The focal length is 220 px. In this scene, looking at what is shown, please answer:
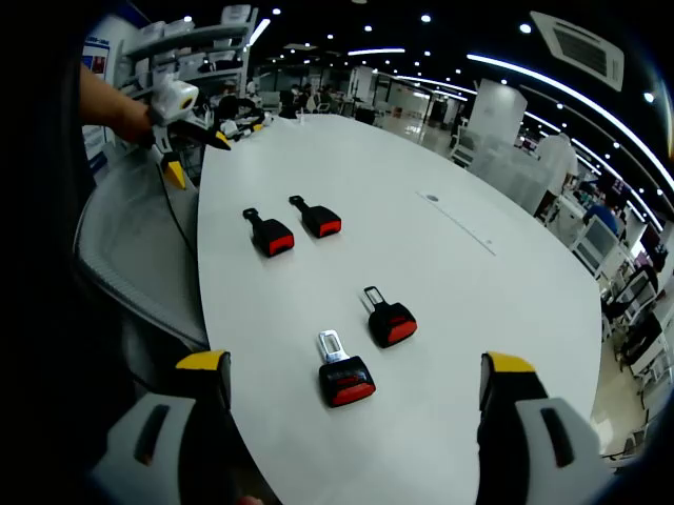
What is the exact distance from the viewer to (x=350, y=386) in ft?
0.64

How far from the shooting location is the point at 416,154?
45.68 inches

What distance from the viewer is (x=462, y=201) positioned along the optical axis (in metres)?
0.67

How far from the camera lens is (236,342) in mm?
242

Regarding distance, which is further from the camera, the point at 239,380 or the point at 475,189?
the point at 475,189

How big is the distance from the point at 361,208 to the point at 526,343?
1.513 feet

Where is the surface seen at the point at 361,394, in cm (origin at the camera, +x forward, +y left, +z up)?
(19.7, -1.8, -14.0)

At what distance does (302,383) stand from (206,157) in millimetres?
1101

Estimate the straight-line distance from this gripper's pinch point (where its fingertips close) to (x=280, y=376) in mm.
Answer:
141

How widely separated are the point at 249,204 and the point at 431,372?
518 mm

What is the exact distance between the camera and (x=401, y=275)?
0.37 meters

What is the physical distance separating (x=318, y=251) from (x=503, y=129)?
17.756 feet

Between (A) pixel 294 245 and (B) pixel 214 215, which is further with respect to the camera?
(B) pixel 214 215

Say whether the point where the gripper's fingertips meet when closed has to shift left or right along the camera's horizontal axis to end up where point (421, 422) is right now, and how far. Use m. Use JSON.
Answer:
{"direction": "right", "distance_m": 0.081}

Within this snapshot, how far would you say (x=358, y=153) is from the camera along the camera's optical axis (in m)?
0.97

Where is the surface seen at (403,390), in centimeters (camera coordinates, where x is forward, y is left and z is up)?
(21.8, -6.8, -15.4)

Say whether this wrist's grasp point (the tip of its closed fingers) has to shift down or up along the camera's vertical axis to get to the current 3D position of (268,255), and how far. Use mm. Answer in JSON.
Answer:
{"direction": "up", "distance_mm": 66}

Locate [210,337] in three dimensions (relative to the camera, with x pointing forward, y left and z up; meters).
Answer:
(0.241, 0.176, -0.104)

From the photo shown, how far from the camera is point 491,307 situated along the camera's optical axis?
32.4 cm

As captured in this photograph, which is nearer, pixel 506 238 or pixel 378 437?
pixel 378 437

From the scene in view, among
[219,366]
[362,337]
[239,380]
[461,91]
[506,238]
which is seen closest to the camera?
[219,366]

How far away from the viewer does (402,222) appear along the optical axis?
0.50 m

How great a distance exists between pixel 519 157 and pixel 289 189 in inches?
46.06

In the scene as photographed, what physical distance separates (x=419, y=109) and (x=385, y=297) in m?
6.61

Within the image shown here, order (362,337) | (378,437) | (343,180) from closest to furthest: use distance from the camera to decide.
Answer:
(378,437) → (362,337) → (343,180)

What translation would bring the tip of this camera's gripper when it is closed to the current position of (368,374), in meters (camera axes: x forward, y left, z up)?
(0.083, -0.020, -0.059)

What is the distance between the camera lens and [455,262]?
409 millimetres
